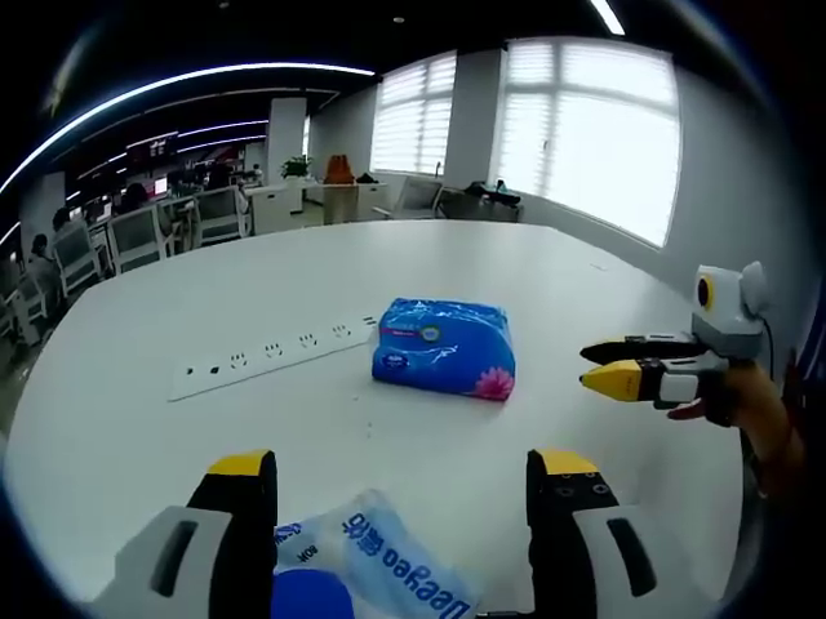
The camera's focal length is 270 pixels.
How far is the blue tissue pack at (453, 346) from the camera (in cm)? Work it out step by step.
Physical span ≈ 12.7 cm
Opposite edges: (380, 335), (513, 356)
Apparent span = sqrt((513 - 380)^2 + (356 - 335)^2) = 135 px
Depth = focal length * physical span / apparent span = 270 * 12.7 / 135 = 25.4 cm
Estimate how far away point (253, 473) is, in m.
0.076
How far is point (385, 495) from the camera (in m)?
0.164
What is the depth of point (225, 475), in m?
0.072
